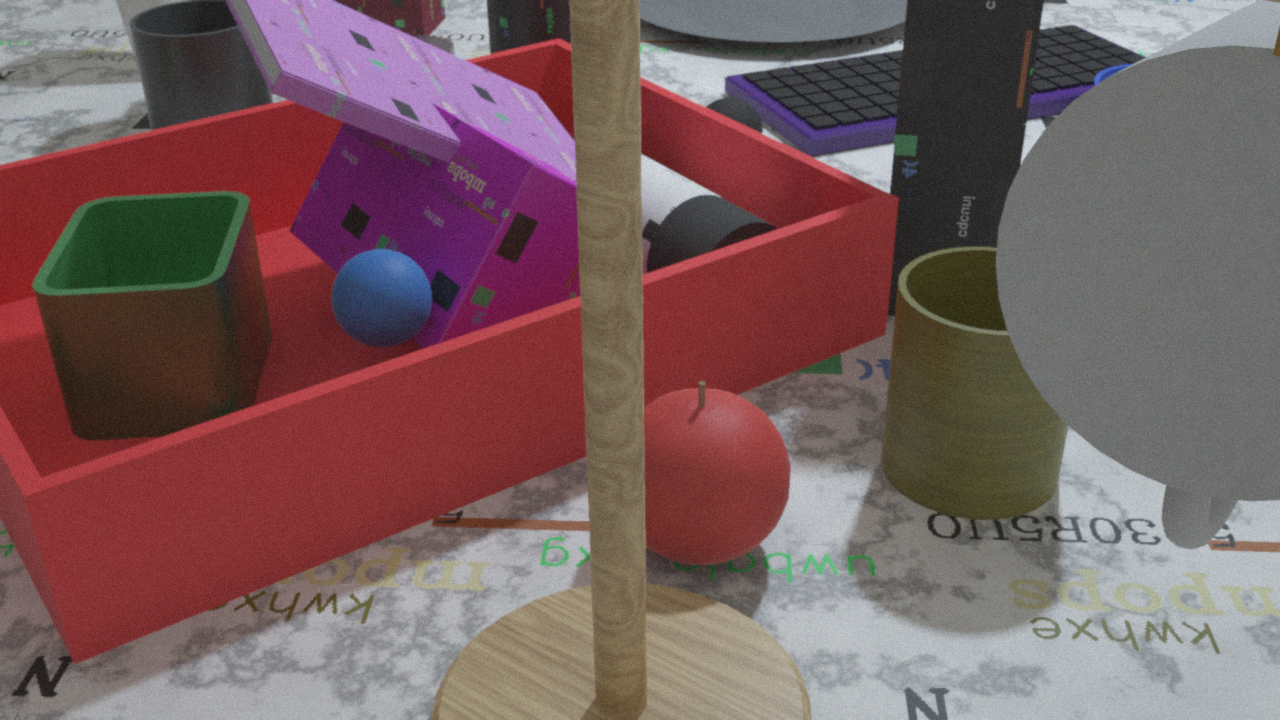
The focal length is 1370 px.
Of the mug at pixel 194,63 and the bin at pixel 155,331, is the latter farther from the camera? Answer yes or no. -> no
Of the spot at pixel 944,389 and the spot at pixel 241,404, is the latter farther from the camera? Answer yes or no. -> yes
Of the box at pixel 450,223 and the spot at pixel 565,120, is the latter farther from the camera? Answer yes or no. -> yes
Of the spot at pixel 889,644 and the spot at pixel 13,148, is the latter farther from the camera? Answer yes or no. -> yes
